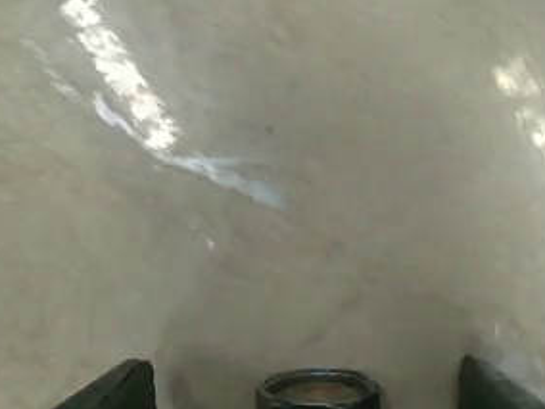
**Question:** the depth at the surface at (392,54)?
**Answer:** 14.6 centimeters.

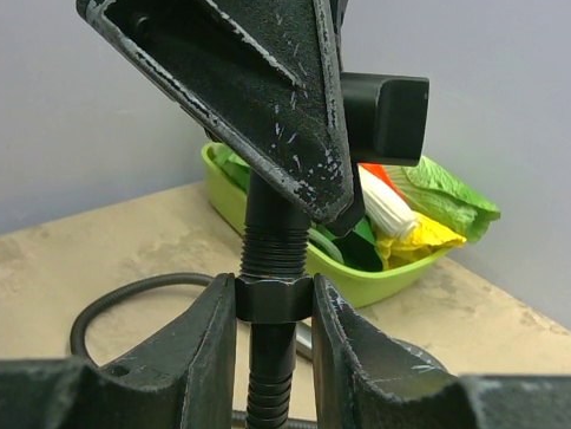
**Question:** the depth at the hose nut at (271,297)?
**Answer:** 13.3 centimeters.

